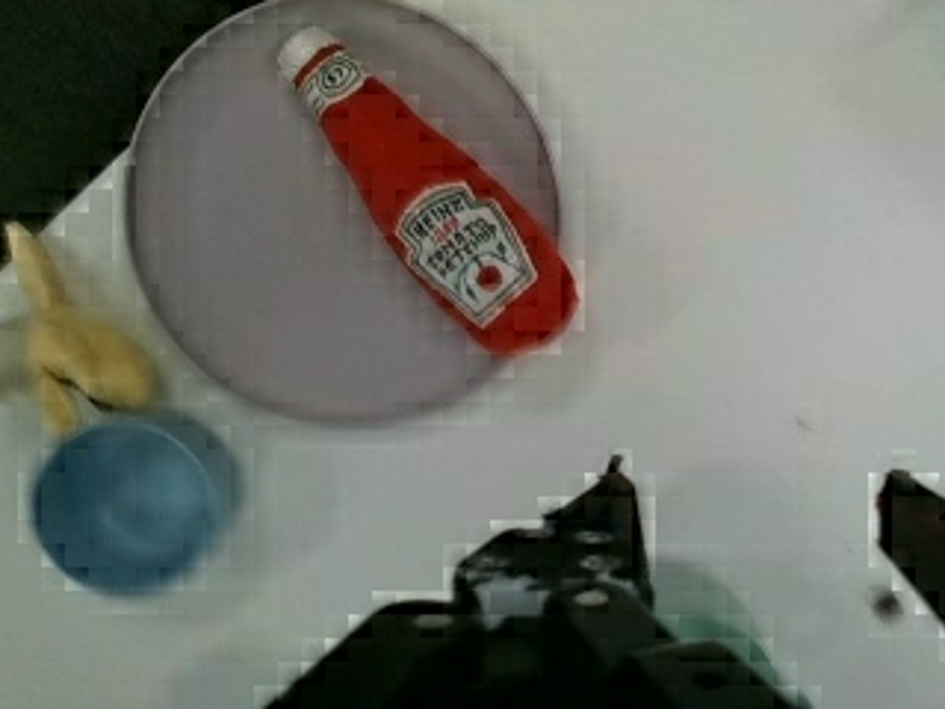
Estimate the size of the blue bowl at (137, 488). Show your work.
Actual span ~ 9.1 cm
Edges: (73, 438), (194, 559)
Span in the image = sqrt((194 - 73)**2 + (559 - 438)**2) = 171 px
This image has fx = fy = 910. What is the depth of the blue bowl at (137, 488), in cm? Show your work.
Distance = focal length * actual span / span in the image = 910 * 9.1 / 171 = 48.4 cm
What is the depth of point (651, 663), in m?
0.089
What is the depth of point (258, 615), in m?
0.529
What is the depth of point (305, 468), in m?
0.527
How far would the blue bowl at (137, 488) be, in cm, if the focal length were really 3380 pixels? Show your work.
Distance = focal length * actual span / span in the image = 3380 * 9.1 / 171 = 179.9 cm
